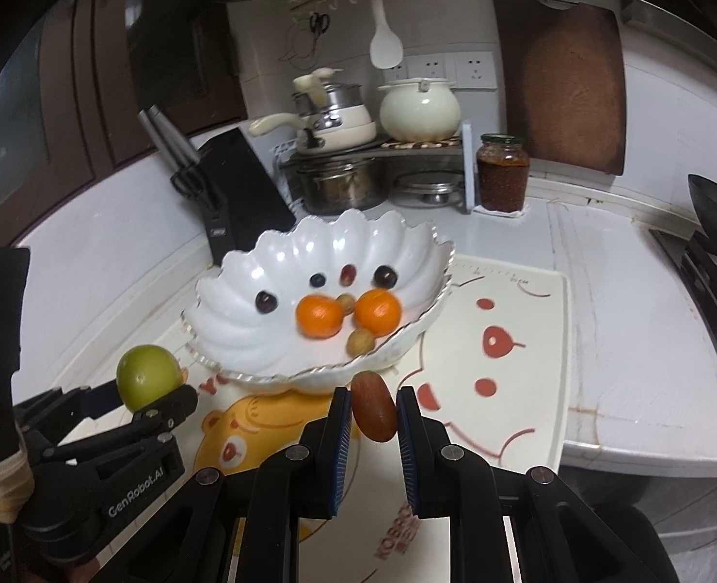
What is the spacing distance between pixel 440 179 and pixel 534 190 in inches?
9.16

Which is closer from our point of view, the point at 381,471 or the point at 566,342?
the point at 381,471

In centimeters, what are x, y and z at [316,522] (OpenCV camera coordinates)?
(-3.1, 15.5, 15.8)

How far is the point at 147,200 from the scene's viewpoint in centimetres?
41.1

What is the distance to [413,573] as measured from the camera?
4.66 inches

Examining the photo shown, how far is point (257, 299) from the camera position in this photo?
34.7 centimetres

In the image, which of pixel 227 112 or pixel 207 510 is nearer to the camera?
pixel 207 510

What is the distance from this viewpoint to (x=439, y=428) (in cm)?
8.5

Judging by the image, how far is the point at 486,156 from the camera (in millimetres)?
465

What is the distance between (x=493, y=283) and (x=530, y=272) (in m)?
0.061

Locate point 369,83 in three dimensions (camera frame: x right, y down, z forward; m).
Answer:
(0.020, -0.512, 0.603)

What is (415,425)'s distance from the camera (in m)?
0.085

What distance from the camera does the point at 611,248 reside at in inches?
14.36

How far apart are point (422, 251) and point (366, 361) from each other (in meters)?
0.179

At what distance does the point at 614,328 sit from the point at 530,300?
0.110m

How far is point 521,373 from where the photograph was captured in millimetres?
227

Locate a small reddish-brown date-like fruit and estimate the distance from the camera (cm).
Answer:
[374,413], 10.4 cm

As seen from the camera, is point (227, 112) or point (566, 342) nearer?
point (566, 342)
